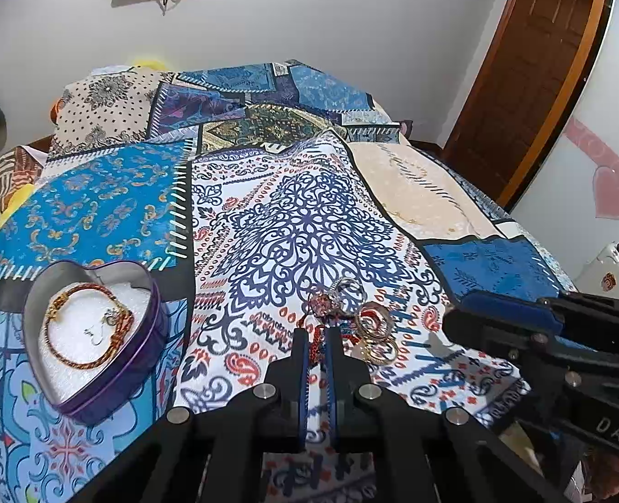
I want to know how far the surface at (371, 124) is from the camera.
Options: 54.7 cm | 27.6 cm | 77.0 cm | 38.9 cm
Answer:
54.7 cm
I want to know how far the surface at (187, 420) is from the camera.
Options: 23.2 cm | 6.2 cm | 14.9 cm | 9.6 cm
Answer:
6.2 cm
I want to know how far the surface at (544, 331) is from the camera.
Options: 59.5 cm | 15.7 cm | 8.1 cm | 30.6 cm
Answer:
8.1 cm
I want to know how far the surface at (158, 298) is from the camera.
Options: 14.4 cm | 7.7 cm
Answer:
14.4 cm
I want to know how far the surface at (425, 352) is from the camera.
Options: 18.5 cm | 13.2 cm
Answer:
13.2 cm
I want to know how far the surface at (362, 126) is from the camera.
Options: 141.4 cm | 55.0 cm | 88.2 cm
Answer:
55.0 cm
